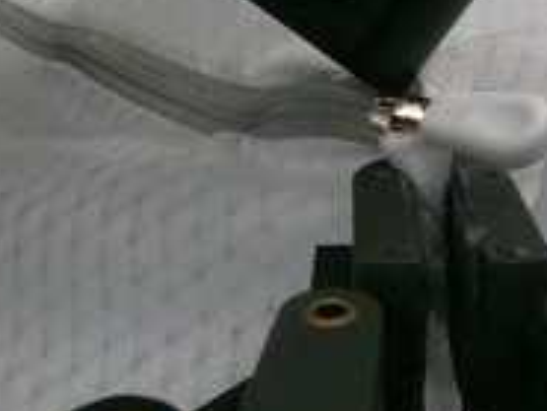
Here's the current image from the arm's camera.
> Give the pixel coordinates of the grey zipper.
(193, 104)
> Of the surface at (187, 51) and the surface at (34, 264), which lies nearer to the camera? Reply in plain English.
Of the surface at (187, 51) and the surface at (34, 264), the one in front from the camera's view is the surface at (34, 264).
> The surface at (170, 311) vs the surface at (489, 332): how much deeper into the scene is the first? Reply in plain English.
From the camera, the surface at (170, 311) is more distant than the surface at (489, 332) by 5.2 cm.
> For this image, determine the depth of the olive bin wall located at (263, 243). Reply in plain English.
I can't see the olive bin wall here.
